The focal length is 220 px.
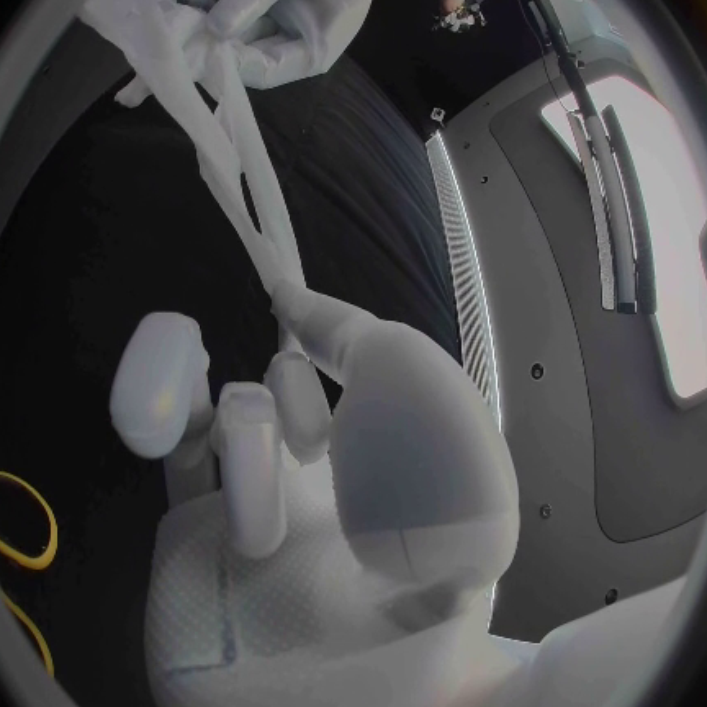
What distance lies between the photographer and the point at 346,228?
32.04 inches

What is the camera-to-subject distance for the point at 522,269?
1.219 meters

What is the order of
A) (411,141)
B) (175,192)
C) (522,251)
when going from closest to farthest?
(175,192) → (522,251) → (411,141)

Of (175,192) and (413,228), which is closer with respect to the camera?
(175,192)

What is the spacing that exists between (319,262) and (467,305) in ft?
4.135

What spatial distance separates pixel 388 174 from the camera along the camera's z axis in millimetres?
1184

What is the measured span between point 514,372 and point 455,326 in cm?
50.2

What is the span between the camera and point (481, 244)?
4.838ft

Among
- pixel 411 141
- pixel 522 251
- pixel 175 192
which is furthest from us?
pixel 411 141

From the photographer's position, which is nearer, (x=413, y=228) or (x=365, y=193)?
(x=365, y=193)

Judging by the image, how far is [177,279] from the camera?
368mm

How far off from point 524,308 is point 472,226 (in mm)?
704

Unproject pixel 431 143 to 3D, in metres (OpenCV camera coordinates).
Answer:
(0.913, -1.903, 2.012)

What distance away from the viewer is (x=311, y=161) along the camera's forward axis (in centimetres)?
73.9

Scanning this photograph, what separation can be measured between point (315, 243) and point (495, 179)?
173.9 centimetres

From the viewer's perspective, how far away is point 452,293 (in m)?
1.588

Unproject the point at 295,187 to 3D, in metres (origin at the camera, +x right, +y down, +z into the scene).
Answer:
(-0.191, -0.461, 0.663)

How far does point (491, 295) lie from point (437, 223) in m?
0.655

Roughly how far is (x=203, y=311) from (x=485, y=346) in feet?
5.101

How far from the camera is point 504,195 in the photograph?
4.441ft

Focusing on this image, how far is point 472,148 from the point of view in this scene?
1619 mm

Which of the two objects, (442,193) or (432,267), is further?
(442,193)

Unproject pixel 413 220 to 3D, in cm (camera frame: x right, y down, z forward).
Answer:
(38.7, -67.9, 129.3)
